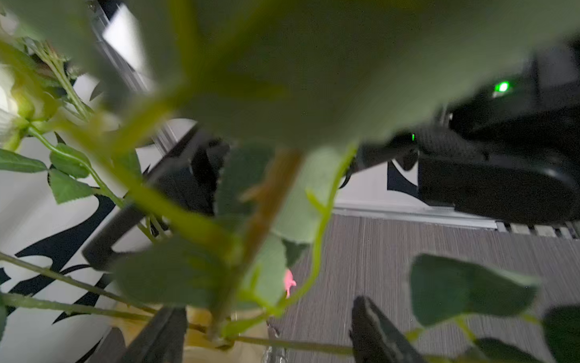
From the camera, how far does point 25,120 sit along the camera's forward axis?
0.636 feet

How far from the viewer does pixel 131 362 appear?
63 millimetres

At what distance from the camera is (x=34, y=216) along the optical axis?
375 mm

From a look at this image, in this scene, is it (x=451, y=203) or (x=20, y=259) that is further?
(x=20, y=259)

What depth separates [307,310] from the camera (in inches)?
17.25

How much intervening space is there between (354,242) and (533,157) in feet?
1.30

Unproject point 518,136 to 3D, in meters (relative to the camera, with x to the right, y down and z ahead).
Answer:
(0.094, -0.018, 0.121)

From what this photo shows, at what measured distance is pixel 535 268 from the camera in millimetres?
427

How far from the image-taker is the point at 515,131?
0.395 ft

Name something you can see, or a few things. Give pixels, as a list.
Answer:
- thin green stem [309,347]
- vase [226,358]

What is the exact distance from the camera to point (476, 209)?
0.14m

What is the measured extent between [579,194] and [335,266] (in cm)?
38.3

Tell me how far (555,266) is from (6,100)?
25.93 inches

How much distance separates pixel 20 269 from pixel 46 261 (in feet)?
0.10

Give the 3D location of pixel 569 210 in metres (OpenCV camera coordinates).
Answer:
(0.114, 0.010, 0.123)

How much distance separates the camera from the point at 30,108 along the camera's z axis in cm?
19.8

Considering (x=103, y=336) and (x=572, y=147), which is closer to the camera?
(x=572, y=147)
